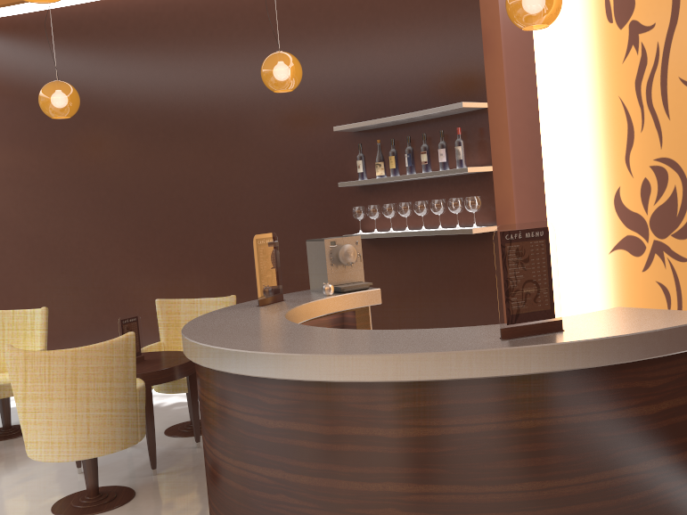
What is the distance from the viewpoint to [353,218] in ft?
21.5

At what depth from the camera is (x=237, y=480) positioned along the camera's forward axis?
3362mm

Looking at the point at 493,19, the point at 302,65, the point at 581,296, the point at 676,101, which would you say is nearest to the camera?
the point at 676,101

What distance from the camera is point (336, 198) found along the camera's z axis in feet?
21.8

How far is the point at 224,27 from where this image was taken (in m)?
7.10

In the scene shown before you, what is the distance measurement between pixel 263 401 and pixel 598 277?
3.45 meters

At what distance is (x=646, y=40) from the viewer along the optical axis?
203 inches

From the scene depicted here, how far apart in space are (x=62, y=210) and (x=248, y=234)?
2.06 meters

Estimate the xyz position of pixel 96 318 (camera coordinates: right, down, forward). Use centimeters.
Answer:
(-243, 60, 791)

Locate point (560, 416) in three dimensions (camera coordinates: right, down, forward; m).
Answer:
(0.76, 0.56, 2.76)

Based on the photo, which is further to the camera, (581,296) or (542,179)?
(542,179)

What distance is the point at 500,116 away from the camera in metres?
5.56

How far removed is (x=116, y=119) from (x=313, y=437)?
5.46 metres

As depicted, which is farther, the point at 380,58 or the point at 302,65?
the point at 302,65

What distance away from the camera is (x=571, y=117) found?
5.84 meters

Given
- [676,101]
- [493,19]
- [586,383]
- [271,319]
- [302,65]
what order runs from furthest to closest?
[302,65] > [493,19] > [676,101] > [271,319] > [586,383]

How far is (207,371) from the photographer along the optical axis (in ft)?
11.6

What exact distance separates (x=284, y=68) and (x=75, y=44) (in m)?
3.18

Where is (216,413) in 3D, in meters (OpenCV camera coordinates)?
(-0.55, 0.68, 3.49)

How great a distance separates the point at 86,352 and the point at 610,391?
2.87 m

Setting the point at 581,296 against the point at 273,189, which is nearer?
the point at 581,296

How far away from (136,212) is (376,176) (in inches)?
106

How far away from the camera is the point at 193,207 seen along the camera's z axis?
7.42m
